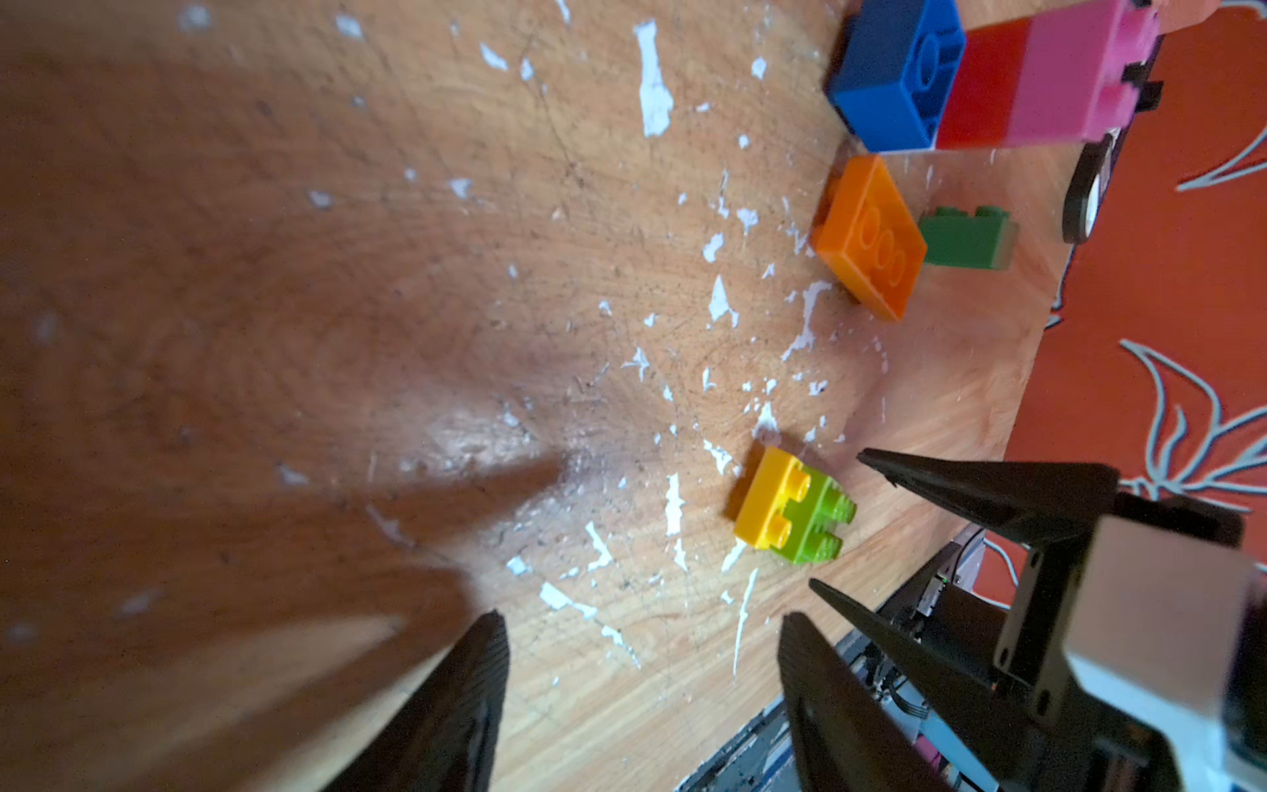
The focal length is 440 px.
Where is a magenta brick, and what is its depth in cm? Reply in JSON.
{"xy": [1089, 39], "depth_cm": 11.9}
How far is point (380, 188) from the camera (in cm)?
6.8
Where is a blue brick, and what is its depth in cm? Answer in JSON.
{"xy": [904, 53], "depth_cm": 11.8}
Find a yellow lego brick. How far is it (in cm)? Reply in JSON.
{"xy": [780, 482], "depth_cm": 15.1}
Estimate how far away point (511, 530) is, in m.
0.100
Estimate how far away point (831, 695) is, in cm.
6.9
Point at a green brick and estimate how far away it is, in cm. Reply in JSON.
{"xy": [965, 240], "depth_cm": 19.2}
